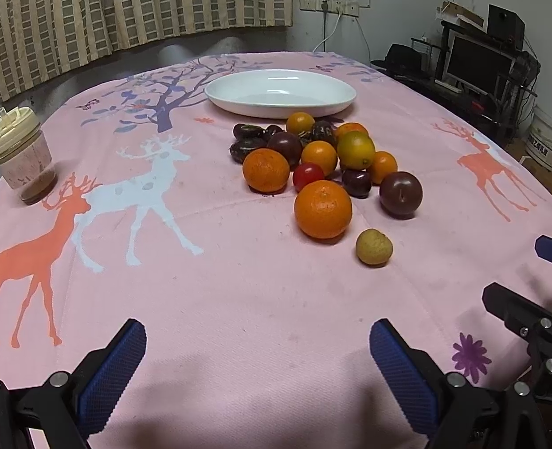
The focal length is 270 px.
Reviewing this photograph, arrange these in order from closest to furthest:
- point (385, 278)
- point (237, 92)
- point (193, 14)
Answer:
point (385, 278) < point (237, 92) < point (193, 14)

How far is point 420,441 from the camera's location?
0.095 meters

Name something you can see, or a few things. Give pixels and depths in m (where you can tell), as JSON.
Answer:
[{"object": "red tomato", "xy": [308, 175]}, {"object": "empty white plate", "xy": [280, 93], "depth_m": 0.469}]

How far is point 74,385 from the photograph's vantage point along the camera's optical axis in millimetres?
54

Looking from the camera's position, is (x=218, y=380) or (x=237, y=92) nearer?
(x=218, y=380)

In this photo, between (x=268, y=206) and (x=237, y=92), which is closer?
(x=268, y=206)

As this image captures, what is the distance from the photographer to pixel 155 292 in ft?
0.565

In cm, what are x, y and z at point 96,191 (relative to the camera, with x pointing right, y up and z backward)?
(-20.1, 4.2, -25.9)

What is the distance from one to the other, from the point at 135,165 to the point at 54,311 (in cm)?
20.0

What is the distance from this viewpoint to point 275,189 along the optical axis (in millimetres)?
248

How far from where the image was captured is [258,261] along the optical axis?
0.194m

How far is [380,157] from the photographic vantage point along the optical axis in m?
0.254

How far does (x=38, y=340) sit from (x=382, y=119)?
50.9cm

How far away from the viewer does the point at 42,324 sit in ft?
0.463

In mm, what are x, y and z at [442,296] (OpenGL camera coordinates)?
(121, -49, -166)

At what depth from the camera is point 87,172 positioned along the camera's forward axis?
0.941ft

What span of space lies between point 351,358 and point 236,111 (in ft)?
1.124

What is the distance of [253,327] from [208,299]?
0.036 meters
